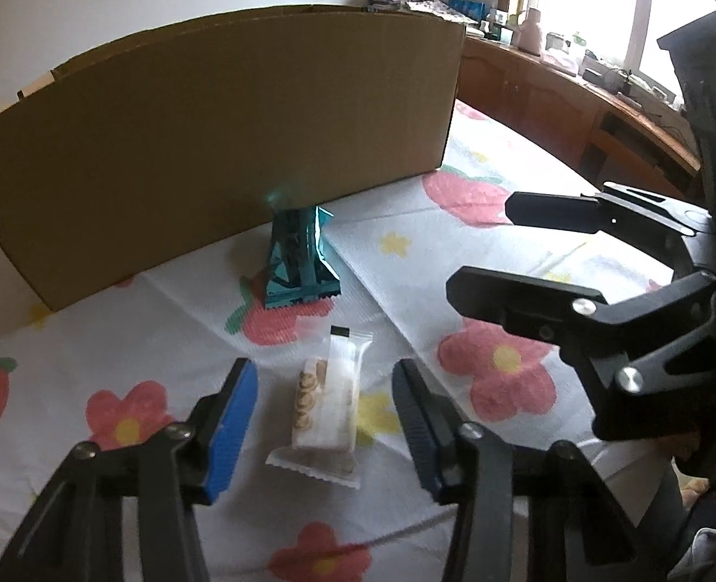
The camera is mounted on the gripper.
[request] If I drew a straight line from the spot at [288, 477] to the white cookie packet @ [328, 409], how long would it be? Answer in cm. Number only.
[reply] 3.2
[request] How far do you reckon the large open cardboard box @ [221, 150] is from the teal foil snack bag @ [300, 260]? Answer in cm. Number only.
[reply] 7.0
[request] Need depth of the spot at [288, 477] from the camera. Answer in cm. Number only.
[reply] 11.2
